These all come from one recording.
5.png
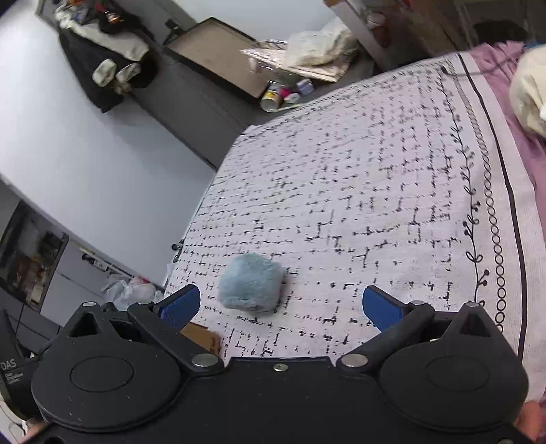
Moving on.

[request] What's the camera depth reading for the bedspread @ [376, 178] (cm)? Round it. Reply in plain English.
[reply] The distance from the camera to the bedspread @ [376, 178] is 34 centimetres.
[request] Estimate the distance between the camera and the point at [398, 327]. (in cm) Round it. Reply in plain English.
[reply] The picture puts the point at [398, 327] at a depth of 7 centimetres.
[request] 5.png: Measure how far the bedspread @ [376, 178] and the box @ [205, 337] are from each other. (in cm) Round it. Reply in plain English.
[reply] The segment joining the bedspread @ [376, 178] and the box @ [205, 337] has a length of 34 centimetres.
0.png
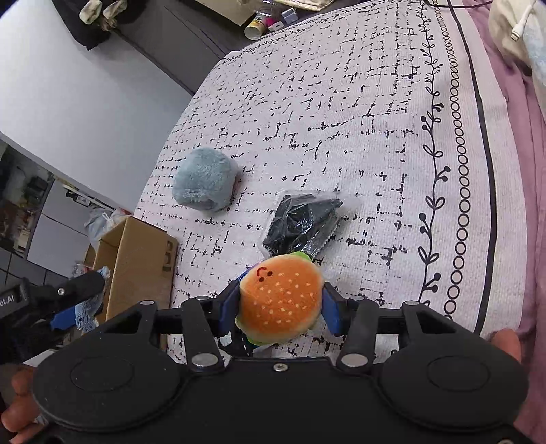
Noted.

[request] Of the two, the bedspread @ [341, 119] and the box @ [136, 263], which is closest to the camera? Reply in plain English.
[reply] Measured from the camera, the closer of the bedspread @ [341, 119] and the box @ [136, 263] is the bedspread.
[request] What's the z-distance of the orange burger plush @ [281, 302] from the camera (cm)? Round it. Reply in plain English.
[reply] The orange burger plush @ [281, 302] has a depth from the camera of 11 centimetres.
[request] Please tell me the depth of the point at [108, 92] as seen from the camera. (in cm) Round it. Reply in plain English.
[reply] Measured from the camera, the point at [108, 92] is 112 centimetres away.
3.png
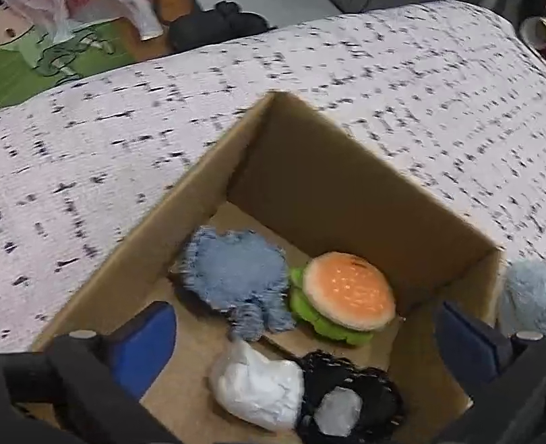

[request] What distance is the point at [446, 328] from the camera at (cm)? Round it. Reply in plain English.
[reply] The z-distance from the camera to the point at [446, 328] is 13 centimetres.
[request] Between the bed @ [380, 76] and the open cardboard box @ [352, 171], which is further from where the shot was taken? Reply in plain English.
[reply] Of the pair the open cardboard box @ [352, 171] and the bed @ [380, 76], the one farther out is the bed.
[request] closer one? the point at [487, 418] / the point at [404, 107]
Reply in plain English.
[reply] Between the point at [487, 418] and the point at [404, 107], the one that comes first in depth is the point at [487, 418].
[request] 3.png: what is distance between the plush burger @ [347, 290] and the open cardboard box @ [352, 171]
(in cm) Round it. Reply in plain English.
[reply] The real-world distance between the plush burger @ [347, 290] and the open cardboard box @ [352, 171] is approximately 7 centimetres.
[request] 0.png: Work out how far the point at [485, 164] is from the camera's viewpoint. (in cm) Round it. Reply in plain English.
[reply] Measured from the camera, the point at [485, 164] is 17 centimetres away.
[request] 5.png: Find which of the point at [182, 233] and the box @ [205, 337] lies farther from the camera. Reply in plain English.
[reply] Depth comparison of the point at [182, 233] and the box @ [205, 337]: the farther is the point at [182, 233].
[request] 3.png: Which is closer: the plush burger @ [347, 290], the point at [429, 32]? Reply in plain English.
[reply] Depth-wise, of the plush burger @ [347, 290] and the point at [429, 32], the nearer is the plush burger @ [347, 290].
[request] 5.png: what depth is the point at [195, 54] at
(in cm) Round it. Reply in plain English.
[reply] From the look of it, the point at [195, 54] is 73 centimetres from the camera.
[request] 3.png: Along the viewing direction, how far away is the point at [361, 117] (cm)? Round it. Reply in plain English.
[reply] From where the picture was taken, the point at [361, 117] is about 43 centimetres away.
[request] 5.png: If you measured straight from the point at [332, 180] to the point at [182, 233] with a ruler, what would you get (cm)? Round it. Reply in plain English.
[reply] The point at [332, 180] and the point at [182, 233] sit about 142 centimetres from each other.
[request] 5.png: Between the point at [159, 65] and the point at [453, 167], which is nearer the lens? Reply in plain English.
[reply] In the depth comparison of the point at [453, 167] and the point at [159, 65], the closer one is the point at [453, 167].
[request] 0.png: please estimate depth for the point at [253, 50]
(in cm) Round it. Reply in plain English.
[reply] The camera sees the point at [253, 50] at a depth of 54 centimetres.
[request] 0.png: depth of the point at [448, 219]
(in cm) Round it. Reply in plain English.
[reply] From the lens, the point at [448, 219] is about 17 centimetres away.
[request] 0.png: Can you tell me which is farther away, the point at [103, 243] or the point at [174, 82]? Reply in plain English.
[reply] From the camera's viewpoint, the farther of the point at [103, 243] and the point at [174, 82] is the point at [174, 82].
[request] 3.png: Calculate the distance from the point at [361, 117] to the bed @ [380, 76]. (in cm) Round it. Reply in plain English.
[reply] The distance from the point at [361, 117] to the bed @ [380, 76] is 7 centimetres.
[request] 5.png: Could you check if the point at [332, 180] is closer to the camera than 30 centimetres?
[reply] no
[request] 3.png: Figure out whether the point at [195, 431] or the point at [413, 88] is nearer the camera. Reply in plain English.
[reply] The point at [413, 88] and the point at [195, 431] differ in depth, and the closer of them is the point at [195, 431].
